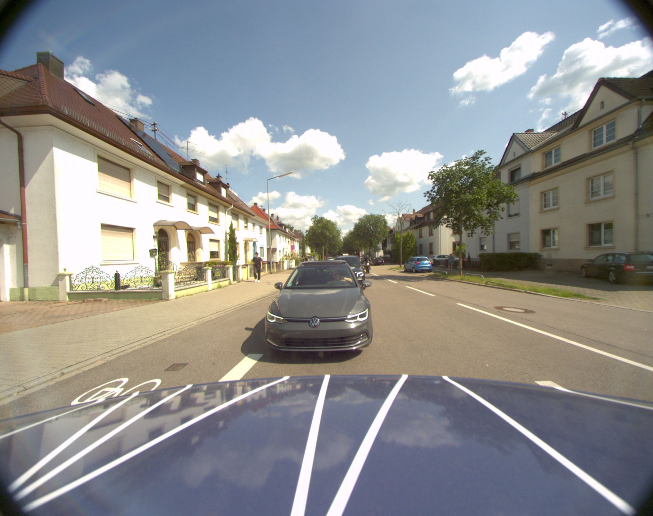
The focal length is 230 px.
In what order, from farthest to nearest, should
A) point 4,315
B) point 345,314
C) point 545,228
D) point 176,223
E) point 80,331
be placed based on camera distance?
point 545,228, point 176,223, point 4,315, point 80,331, point 345,314

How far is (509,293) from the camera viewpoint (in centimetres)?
1012

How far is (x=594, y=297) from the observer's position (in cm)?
838

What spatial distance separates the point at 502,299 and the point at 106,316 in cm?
1285

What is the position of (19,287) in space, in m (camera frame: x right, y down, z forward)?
(-10.71, 0.92, 7.98)

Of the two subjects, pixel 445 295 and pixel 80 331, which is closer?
pixel 80 331

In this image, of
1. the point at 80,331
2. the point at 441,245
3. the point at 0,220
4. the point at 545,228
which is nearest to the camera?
the point at 80,331

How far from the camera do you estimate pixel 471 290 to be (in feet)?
36.1

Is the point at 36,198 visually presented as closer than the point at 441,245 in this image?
Yes

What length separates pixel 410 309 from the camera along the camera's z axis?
7.07 meters

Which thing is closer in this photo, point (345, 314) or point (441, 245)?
point (345, 314)

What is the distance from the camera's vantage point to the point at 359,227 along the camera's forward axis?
49521mm

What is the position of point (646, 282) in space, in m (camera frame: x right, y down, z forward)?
(13.11, 0.90, 9.45)

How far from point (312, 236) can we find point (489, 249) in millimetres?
19183

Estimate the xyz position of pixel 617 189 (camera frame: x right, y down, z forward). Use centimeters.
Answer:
(1669, -410, 1321)

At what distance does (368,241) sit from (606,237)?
1549 inches

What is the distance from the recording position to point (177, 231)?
46.0 ft

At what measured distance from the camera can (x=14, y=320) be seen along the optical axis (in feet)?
19.6

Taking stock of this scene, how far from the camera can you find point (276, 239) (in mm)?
39372

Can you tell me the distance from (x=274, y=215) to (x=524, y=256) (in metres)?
48.0

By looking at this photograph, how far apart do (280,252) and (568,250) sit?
35.3 m

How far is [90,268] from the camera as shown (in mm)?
8999

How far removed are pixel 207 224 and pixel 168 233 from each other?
13.4ft
